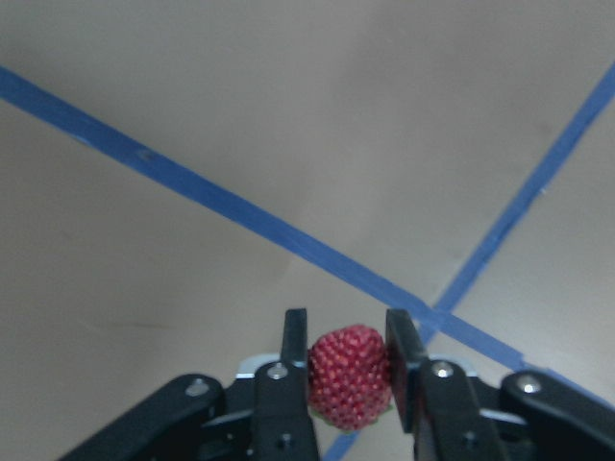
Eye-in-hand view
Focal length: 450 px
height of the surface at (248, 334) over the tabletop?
about 0.0 cm
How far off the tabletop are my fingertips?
about 3.5 cm
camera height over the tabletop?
about 16.8 cm
